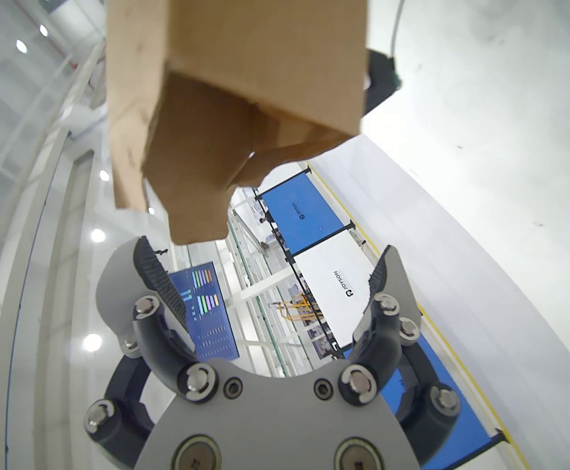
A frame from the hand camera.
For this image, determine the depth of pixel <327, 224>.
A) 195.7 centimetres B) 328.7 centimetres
B) 328.7 centimetres
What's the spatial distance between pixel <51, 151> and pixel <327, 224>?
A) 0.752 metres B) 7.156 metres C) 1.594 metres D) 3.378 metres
B) 7.156 metres
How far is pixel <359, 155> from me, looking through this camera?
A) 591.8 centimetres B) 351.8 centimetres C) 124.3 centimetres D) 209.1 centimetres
D) 209.1 centimetres
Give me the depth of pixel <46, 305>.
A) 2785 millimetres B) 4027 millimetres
B) 4027 millimetres
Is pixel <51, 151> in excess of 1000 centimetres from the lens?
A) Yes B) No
B) No
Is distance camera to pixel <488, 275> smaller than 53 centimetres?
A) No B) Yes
A) No
